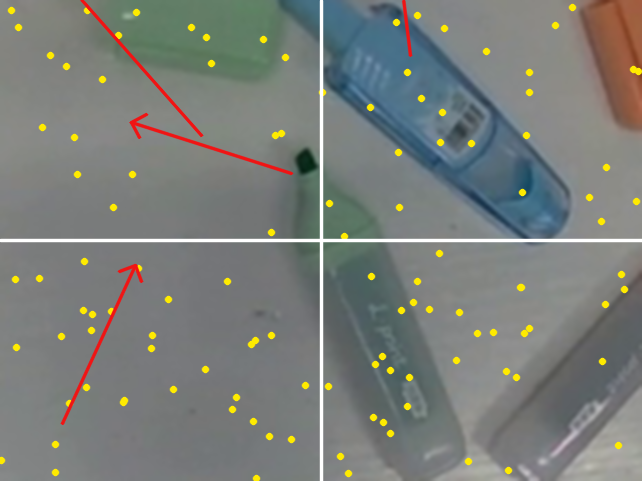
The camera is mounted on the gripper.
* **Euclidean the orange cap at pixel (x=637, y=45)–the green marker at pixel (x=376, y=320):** 11 centimetres
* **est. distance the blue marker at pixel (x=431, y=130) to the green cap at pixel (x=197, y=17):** 7 centimetres
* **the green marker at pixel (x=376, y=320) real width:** 2 centimetres
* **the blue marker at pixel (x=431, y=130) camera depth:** 29 centimetres
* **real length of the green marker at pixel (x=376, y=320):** 10 centimetres
